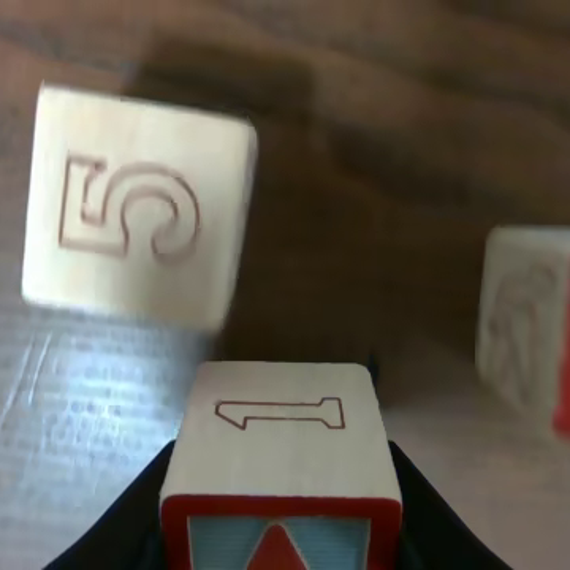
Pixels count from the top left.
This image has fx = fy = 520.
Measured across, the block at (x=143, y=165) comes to 1 inch.
